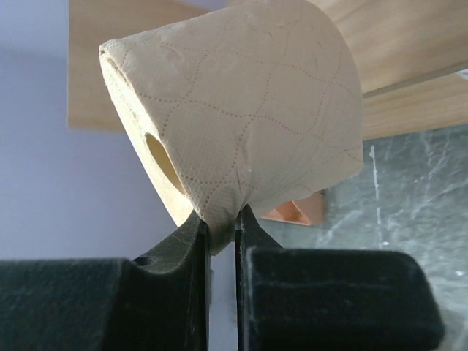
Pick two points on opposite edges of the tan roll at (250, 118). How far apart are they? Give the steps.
True size ~ 10.5 cm
Opposite edges: (199, 17), (292, 199)
Size in pixels = sqrt((292 - 199)**2 + (199 - 17)**2) = 204 px
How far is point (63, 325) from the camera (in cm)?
3.0
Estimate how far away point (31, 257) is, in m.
0.66
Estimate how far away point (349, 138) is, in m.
0.16
